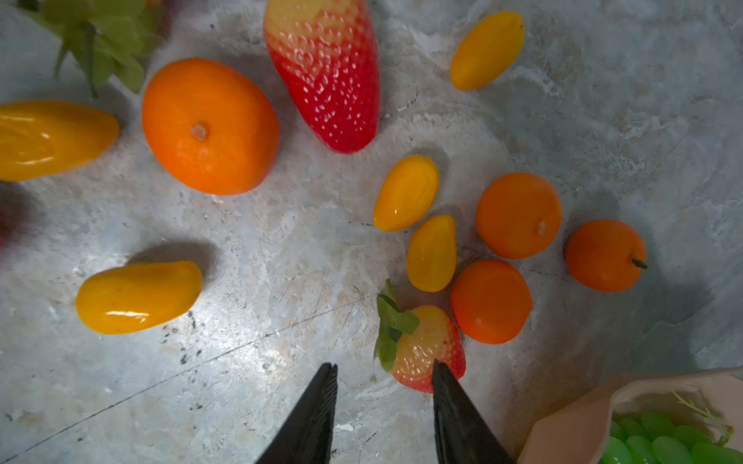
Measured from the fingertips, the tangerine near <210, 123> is 99 millimetres away.
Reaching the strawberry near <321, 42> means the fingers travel 20 millimetres left, 101 millimetres up and 44 millimetres forward.
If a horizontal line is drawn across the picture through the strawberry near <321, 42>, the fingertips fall below it.
